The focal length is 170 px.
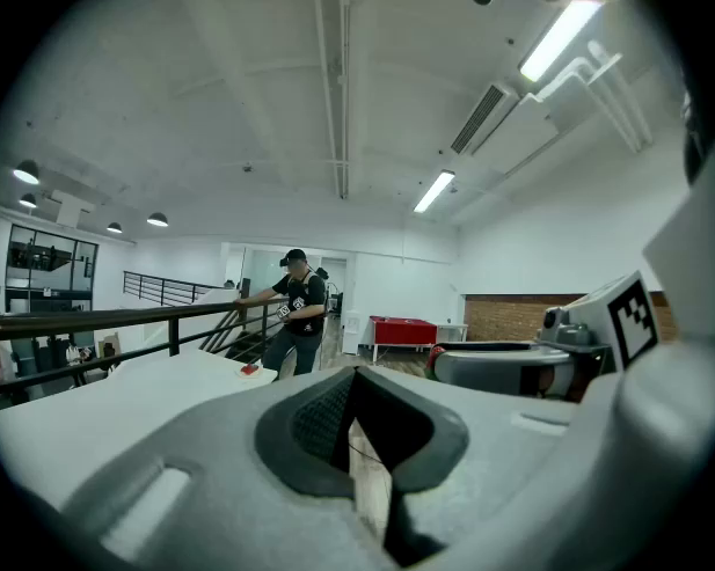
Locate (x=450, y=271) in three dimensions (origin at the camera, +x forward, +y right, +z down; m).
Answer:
(4.098, 2.337, -0.349)

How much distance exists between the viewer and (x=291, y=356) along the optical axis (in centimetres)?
292.8

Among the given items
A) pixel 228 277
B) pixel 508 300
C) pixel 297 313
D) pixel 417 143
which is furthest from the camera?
pixel 228 277

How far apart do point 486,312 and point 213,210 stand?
7.08 metres

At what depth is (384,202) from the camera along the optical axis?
4005 millimetres

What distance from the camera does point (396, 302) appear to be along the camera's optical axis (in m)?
3.96

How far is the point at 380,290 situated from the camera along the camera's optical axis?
395.3 cm

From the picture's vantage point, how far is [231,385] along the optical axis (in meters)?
0.65

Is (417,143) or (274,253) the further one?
(274,253)

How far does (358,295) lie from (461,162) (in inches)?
127.32

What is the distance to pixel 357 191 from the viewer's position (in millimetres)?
3630

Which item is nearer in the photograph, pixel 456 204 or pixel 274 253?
pixel 456 204

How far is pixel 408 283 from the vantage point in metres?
4.00

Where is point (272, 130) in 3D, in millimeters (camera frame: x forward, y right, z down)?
(2103, -1372, -2535)

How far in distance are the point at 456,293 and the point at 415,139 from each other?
349.4cm

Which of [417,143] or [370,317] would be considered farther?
[370,317]

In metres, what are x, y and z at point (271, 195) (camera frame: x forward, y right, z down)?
(3.835, -2.152, -2.278)

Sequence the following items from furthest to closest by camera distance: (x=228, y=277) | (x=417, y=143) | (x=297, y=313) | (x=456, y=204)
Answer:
(x=228, y=277) > (x=456, y=204) > (x=417, y=143) > (x=297, y=313)

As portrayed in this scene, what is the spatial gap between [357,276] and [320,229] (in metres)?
1.39

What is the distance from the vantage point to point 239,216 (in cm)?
377.6

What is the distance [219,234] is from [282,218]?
1.79 metres

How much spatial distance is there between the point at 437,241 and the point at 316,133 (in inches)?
137.89

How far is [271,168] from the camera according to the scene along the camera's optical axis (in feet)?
10.28
